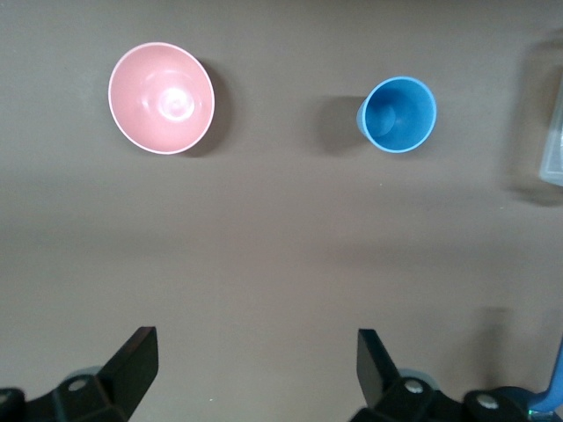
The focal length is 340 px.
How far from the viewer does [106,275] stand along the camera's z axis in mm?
548

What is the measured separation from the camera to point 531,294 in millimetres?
546

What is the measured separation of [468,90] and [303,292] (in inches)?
15.10

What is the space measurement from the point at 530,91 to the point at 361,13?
25.9 cm

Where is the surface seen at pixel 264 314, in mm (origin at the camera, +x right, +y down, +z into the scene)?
(-32, 168, 561)

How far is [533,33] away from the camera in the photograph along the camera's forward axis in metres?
0.453

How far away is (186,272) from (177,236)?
6.2 centimetres

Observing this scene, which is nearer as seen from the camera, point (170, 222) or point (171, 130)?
point (171, 130)

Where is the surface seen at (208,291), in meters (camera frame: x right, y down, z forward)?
(-0.121, 0.128, 0.552)

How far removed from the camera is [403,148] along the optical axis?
0.406 meters

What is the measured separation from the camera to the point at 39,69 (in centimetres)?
47.1

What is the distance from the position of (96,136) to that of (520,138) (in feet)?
2.019

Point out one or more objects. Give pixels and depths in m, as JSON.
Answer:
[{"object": "blue cup", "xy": [399, 114], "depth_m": 0.465}, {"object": "pink bowl", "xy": [161, 96], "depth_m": 0.468}]

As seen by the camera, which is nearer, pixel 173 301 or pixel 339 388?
pixel 173 301

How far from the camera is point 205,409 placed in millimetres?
612

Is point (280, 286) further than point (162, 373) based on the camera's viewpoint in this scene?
No

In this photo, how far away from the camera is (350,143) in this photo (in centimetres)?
49.2

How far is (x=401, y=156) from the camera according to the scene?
0.496 metres
